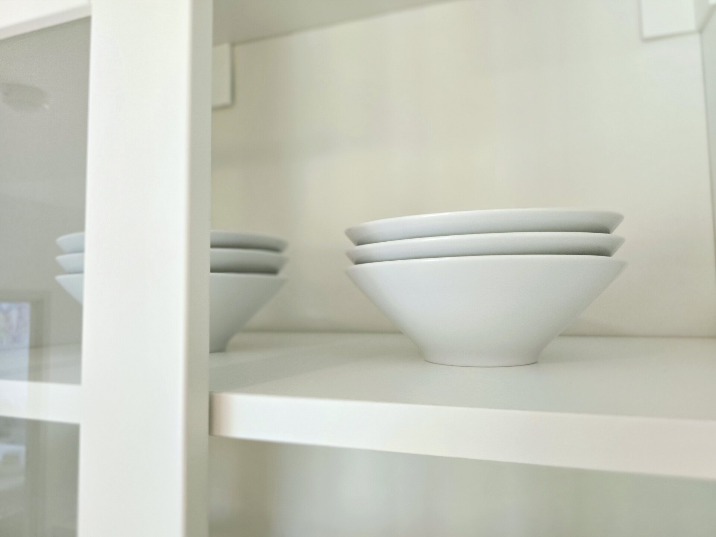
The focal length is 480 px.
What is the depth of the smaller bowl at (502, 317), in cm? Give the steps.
Endpoints: (348, 274), (623, 267)
Physical span: about 17.9 cm
Span in the image = sqrt((623 - 348)^2 + (274 - 267)^2) = 275 px
Depth = focal length * physical span / span in the image = 480 * 17.9 / 275 = 31.2 cm
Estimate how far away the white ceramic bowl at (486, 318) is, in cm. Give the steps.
Endpoints: (348, 271), (621, 271)
Physical span: about 17.8 cm
Span in the image = 621 - 348 = 273 px
Depth = focal length * physical span / span in the image = 480 * 17.8 / 273 = 31.3 cm
